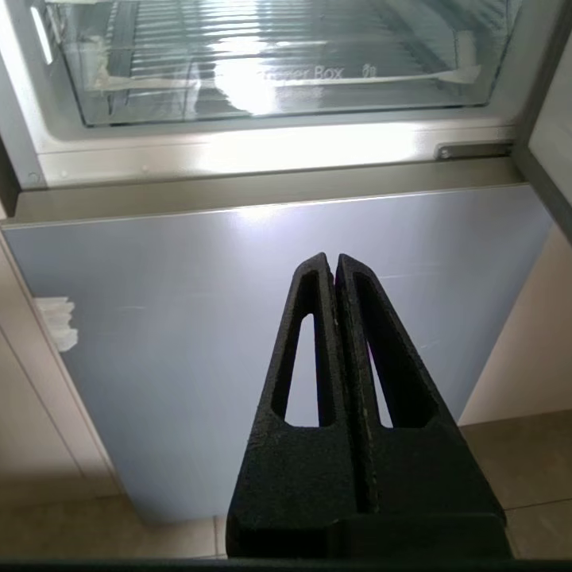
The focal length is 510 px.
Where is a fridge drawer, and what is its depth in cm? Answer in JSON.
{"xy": [272, 72], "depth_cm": 52.8}
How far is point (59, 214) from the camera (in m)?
0.515
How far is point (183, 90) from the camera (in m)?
0.533
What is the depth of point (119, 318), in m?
0.610
